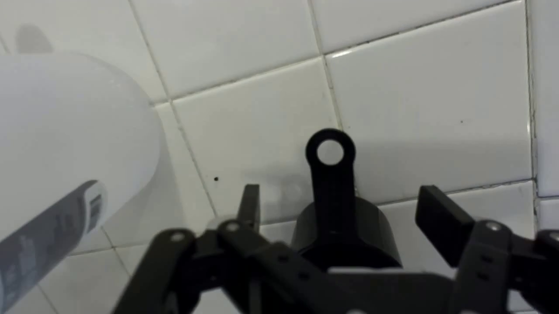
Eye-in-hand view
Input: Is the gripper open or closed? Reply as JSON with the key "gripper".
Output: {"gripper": "open"}
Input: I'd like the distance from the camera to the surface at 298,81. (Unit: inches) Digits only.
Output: 8.3
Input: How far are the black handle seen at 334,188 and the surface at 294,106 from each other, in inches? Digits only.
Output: 3.0
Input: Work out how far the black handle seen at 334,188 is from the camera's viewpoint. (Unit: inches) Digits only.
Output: 6.4
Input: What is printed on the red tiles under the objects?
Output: The tiles are not red; they are plain white with no print.
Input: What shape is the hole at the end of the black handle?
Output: The hole is round.
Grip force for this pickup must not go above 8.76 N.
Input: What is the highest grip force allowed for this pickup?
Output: The highest grip force allowed is 8.76 N.
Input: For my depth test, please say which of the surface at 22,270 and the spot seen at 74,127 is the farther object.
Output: spot seen at 74,127
